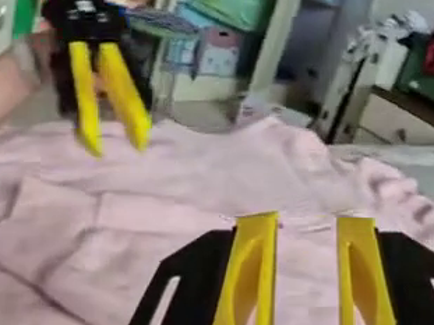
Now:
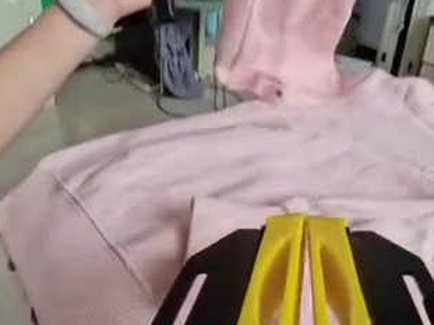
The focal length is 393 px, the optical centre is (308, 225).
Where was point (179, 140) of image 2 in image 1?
[50, 140]
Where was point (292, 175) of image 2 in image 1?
[125, 185]
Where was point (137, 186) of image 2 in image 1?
out of view
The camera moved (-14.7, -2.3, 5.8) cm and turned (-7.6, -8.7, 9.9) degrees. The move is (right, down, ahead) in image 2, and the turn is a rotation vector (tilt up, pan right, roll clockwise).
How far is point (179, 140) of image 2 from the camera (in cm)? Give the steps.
Same point in image 1: (50, 140)
Lens distortion: too large to triangulate
Depth by eye ≈ 42.9 cm
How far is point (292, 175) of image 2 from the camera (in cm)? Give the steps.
Same point in image 1: (125, 185)
Lens distortion: too large to triangulate
Depth by eye ≈ 41.3 cm
